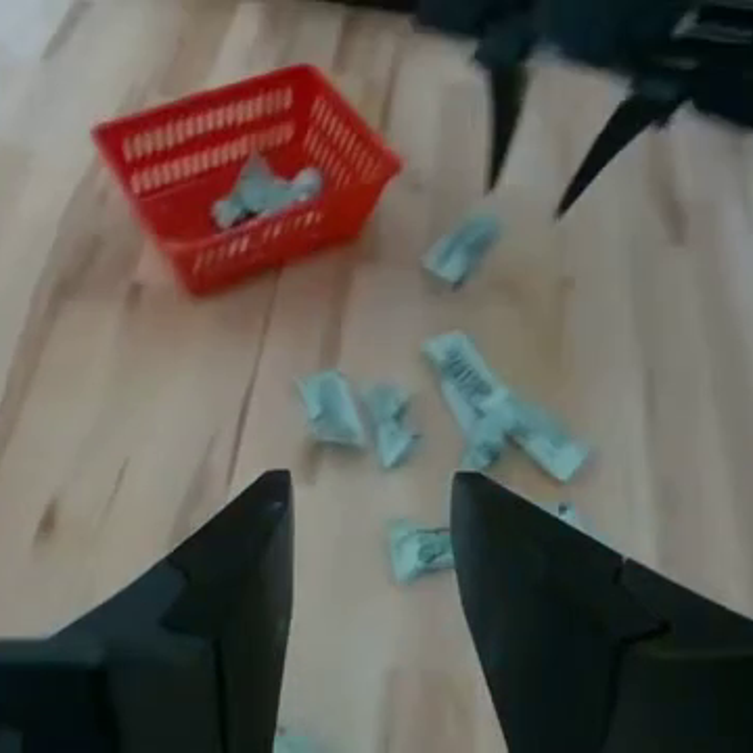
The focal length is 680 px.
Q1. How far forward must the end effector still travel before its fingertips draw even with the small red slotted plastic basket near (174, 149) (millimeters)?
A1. 356

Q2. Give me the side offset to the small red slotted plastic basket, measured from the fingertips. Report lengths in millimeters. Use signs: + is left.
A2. +99

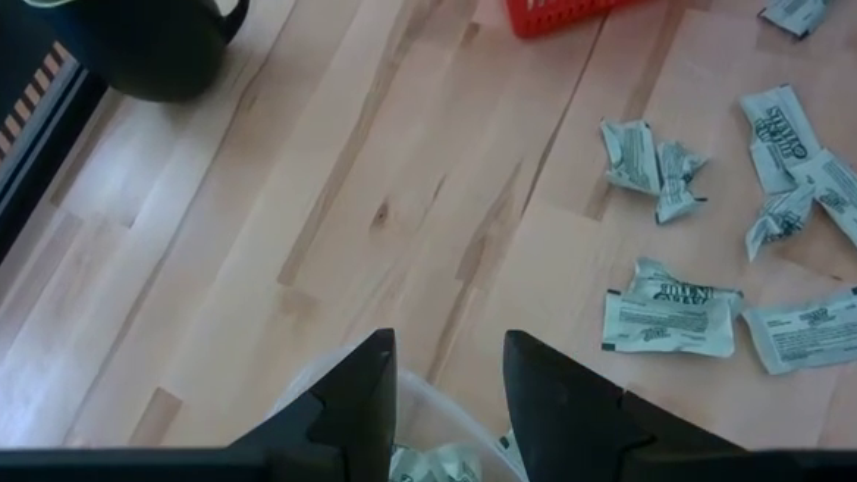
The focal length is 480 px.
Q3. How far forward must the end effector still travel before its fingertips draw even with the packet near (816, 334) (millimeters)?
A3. 115

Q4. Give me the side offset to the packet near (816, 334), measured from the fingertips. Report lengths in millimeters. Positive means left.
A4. -195

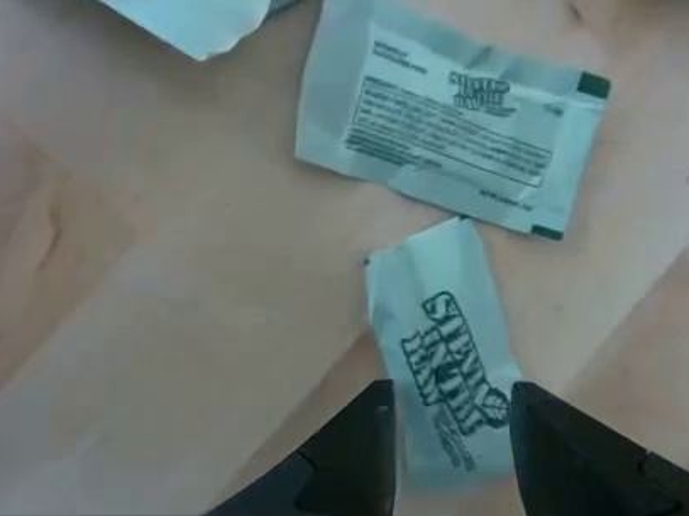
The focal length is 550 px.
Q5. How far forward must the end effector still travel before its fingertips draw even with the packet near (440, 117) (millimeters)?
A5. 19

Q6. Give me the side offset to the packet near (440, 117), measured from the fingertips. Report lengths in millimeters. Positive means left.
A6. +3

